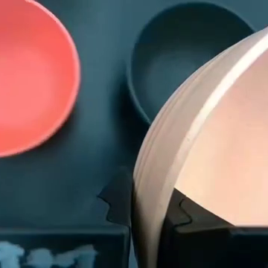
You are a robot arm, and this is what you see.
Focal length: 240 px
What's the depth to the peach bowl at x=257, y=126? Use centimetres.
13.1
What distance separates pixel x=53, y=57 from the peach bowl at x=257, y=126? Use centimetres.
19.6
Compare the depth of pixel x=256, y=70 and pixel x=87, y=31; which is closer to the camera?
pixel x=256, y=70
Depth ordering question: pixel x=251, y=77 in front of pixel x=53, y=57 relative to the camera?
Yep
Which lies at a shorter distance from the camera: pixel x=98, y=95 or pixel x=241, y=104?
pixel x=241, y=104
At what distance from the camera does pixel x=82, y=194 appear? Use centimetres.
27.3
What distance is there between pixel x=256, y=70 and pixel x=82, y=194? Use centimetres.
22.1
